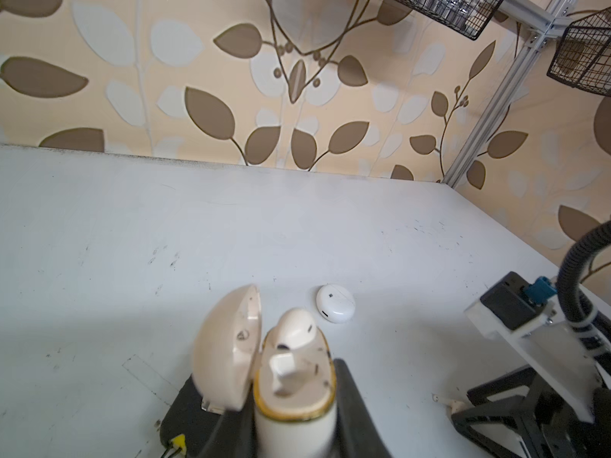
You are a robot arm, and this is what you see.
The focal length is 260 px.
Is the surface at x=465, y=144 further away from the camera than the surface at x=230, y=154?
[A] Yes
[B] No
[A]
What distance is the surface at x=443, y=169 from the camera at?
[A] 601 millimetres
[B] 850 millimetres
[B]
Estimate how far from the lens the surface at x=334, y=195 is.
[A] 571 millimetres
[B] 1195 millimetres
[A]
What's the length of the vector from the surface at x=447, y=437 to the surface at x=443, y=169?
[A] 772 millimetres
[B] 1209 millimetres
[A]
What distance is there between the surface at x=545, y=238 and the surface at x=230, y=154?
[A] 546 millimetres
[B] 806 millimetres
[B]
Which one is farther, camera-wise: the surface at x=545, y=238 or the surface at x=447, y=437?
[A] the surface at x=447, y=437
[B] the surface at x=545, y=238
[B]
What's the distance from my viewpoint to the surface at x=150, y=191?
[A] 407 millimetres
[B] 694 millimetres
[A]
